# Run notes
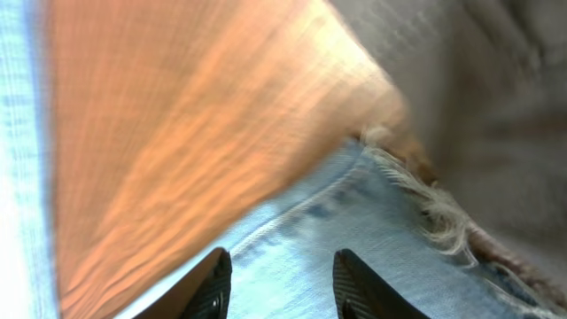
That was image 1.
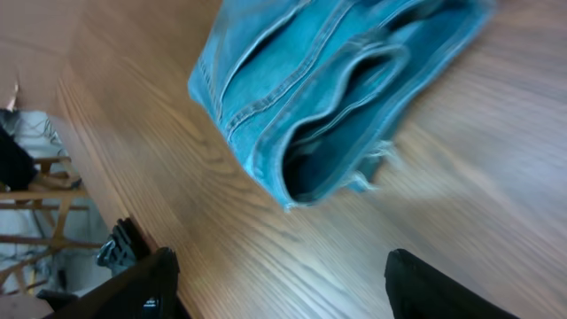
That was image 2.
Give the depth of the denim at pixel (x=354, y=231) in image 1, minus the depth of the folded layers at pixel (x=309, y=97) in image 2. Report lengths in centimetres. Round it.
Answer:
-8
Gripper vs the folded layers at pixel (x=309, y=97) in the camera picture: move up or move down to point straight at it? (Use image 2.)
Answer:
up
